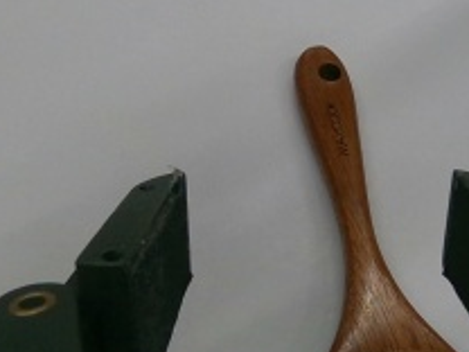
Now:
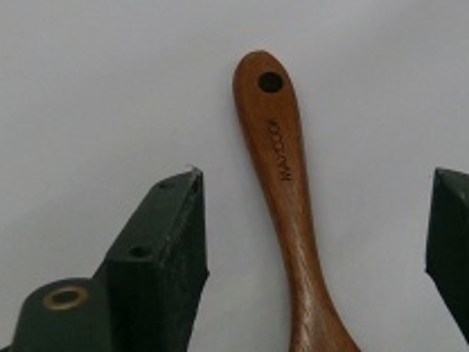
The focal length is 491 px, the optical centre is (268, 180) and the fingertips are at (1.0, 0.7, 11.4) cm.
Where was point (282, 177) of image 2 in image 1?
[340, 152]
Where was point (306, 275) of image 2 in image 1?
[361, 236]
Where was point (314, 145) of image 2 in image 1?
[367, 132]
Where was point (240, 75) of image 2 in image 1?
[301, 66]
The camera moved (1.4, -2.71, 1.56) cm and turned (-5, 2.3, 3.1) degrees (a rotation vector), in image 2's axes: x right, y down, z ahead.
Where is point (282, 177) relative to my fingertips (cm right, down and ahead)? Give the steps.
Same point in image 1: (340, 152)
Lens distortion: small
Corrected for the turn = (340, 152) rotated by (5, -2.3, -3.1) degrees = (318, 106)
Parallax in y = 106 - 177 = -71 px
Pixels from centre = 106 - 180 = -74 px
Depth = (focal length * move down - pixels from centre * move ahead) / parallax = (491 * (-2.71) - (-74) * 1.56) / (-71) = (-1330.61 - (-115.44)) / (-71) = -1215.17 / (-71) = 17.1 cm
Right of the camera = (x - centre x) * depth / focal length = (282 - 268) * 17.1 / 491 = 0.5 cm
Down from the camera = (y - centre y) * depth / focal length = (177 - 180) * 17.1 / 491 = -0.1 cm
From the fingertips = (right, down, depth) - fingertips = (0.5, -0.1, 17.1) - (1.0, 0.7, 11.4) = (-0.5, -0.8, 5.7) cm
Between the fingers? no
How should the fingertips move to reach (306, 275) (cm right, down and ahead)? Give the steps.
Same point in image 1: (361, 236)
Lens distortion: small
Corrected for the turn = (361, 236) rotated by (5, -2.3, -3.1) degrees = (342, 188)
Parallax in y = 188 - 275 = -87 px
Pixels from centre = 188 - 180 = 8 px
Depth = (focal length * move down - pixels from centre * move ahead) / parallax = (491 * (-2.71) - 8 * 1.56) / (-87) = (-1330.61 - 12.48) / (-87) = -1343.09 / (-87) = 15.4 cm
Right of the camera = (x - centre x) * depth / focal length = (306 - 268) * 15.4 / 491 = 1.2 cm
Down from the camera = (y - centre y) * depth / focal length = (275 - 180) * 15.4 / 491 = 3.0 cm
From the fingertips = (right, down, depth) - fingertips = (1.2, 3.0, 15.4) - (1.0, 0.7, 11.4) = (0.2, 2.3, 4.0) cm
Between the fingers? no
